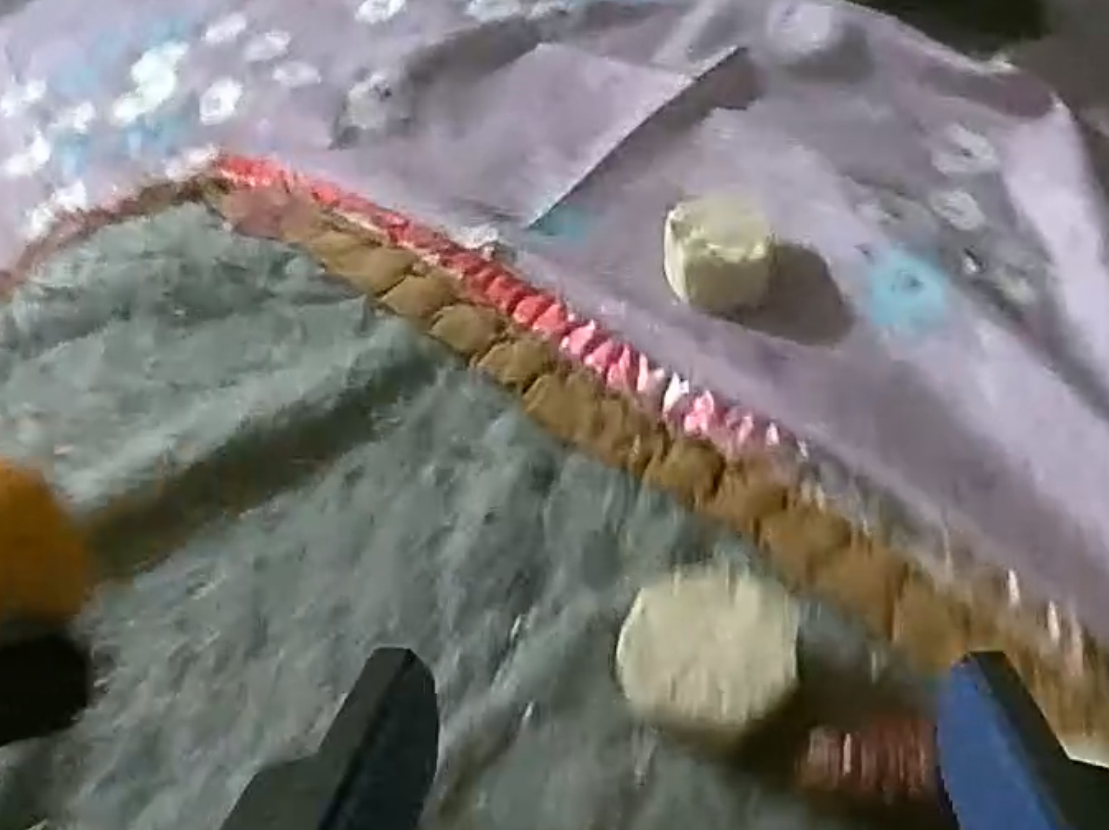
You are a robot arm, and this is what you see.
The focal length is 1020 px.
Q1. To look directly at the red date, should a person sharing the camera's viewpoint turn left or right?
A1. right

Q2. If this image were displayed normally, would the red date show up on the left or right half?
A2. right

